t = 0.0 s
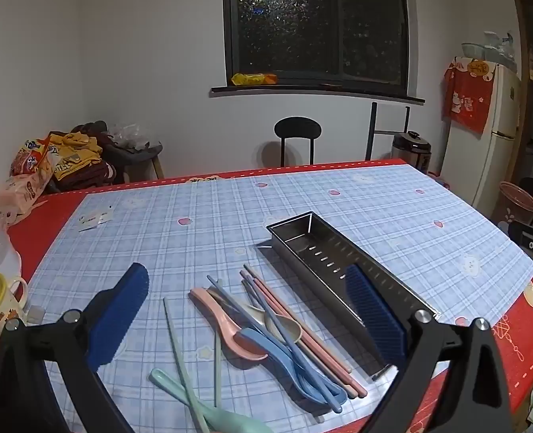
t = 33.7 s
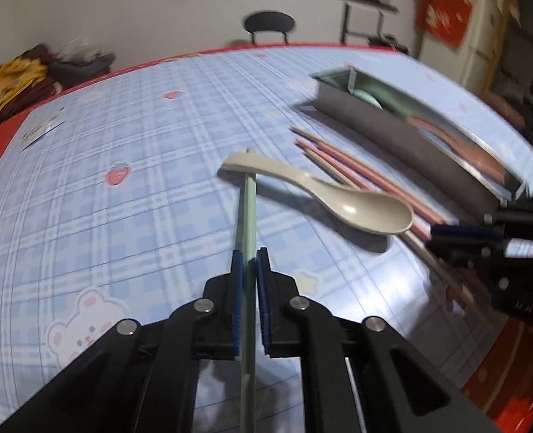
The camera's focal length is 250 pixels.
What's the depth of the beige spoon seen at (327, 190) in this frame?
The depth is 170 millimeters.
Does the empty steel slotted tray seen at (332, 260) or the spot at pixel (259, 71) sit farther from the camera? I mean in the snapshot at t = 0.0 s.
The spot at pixel (259, 71), by depth.
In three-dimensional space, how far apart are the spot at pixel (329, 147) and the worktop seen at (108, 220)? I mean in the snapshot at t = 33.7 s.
Just about 197 millimeters.
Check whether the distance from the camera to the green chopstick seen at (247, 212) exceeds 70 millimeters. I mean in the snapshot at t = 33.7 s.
yes
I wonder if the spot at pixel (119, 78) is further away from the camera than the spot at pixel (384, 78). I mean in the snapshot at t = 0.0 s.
no
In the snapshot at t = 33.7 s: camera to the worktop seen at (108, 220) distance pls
Estimated at 156 millimeters.
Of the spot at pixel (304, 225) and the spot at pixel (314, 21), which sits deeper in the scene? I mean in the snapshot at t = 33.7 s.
The spot at pixel (314, 21), it's more distant.
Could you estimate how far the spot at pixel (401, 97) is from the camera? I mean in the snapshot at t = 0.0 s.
Close to 1422 millimeters.
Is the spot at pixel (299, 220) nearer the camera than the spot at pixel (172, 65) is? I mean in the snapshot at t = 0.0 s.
yes
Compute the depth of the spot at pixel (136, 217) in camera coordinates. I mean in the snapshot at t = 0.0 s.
Approximately 481 millimeters.
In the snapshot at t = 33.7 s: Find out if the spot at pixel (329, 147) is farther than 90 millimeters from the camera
yes
